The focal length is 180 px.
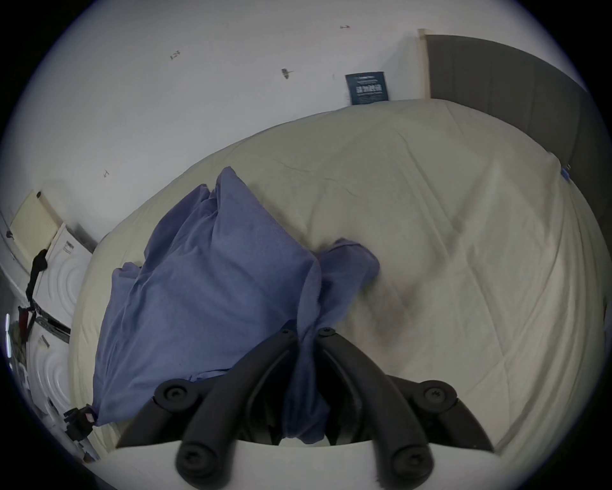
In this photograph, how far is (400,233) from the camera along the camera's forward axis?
0.530ft

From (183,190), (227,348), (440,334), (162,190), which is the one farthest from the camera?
(162,190)

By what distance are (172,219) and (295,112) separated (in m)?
0.598

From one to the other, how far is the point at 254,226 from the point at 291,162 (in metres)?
0.191

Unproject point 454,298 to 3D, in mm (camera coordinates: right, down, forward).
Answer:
(122, 43, 112)

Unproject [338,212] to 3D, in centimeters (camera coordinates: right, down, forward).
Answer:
(3.6, -3.7, 20.0)

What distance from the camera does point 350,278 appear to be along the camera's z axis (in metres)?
0.132

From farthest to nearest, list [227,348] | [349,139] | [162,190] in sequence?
1. [162,190]
2. [349,139]
3. [227,348]

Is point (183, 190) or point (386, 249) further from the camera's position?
point (183, 190)

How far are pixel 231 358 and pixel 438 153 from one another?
383mm

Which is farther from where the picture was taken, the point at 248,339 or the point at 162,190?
the point at 162,190

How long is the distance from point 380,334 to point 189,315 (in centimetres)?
19.3

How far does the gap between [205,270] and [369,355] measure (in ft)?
0.614

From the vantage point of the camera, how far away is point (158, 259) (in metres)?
0.251

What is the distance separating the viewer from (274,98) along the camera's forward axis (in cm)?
52.4

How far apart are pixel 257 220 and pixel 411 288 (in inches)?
6.02

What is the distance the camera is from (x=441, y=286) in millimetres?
121

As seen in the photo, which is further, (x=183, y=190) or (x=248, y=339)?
(x=183, y=190)

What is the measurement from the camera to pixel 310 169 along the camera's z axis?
0.899 ft

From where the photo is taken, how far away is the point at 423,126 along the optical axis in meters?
0.282

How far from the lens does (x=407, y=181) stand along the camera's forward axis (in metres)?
0.199

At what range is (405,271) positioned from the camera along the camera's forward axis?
0.459ft

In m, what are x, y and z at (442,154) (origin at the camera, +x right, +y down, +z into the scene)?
(0.218, -0.145, 0.212)
